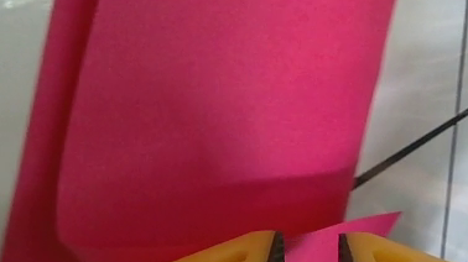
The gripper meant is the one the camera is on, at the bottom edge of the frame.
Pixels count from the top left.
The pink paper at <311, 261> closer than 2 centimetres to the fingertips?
no
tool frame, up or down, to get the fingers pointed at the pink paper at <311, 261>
down
